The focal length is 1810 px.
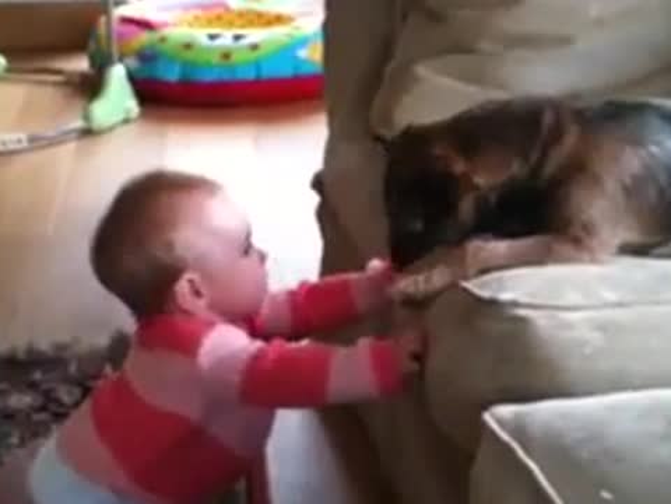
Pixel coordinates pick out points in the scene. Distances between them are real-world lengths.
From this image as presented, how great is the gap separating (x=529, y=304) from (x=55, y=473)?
744 mm

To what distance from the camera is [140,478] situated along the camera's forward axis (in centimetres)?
198

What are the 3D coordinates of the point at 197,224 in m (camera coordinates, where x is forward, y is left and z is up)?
(1.96, 0.15, 0.03)

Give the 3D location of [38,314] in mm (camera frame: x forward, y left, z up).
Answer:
(2970, 488, -102)

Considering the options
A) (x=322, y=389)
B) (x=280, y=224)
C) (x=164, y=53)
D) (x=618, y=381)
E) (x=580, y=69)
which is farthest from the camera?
(x=164, y=53)

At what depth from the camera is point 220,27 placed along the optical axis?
4.33 metres

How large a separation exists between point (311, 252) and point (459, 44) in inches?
41.9

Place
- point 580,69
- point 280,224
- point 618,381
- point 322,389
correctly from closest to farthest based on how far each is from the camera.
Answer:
point 618,381, point 322,389, point 580,69, point 280,224

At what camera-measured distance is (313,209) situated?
3.47m

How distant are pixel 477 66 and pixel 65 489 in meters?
0.71

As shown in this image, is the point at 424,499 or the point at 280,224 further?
the point at 280,224

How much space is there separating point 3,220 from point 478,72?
4.89 feet

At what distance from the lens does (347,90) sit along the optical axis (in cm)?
249

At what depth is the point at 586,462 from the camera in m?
1.24

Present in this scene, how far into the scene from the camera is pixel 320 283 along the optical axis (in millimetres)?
2103

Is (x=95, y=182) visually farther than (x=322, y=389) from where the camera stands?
Yes

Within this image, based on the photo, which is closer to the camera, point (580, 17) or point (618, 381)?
point (618, 381)

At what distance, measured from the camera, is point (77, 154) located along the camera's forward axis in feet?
12.6

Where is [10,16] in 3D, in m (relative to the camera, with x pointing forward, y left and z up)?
(4.65, 0.84, 0.61)

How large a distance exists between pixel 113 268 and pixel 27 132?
6.86ft

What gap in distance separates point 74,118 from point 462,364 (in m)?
2.68

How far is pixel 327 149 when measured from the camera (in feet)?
8.35

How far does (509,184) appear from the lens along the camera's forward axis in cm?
184
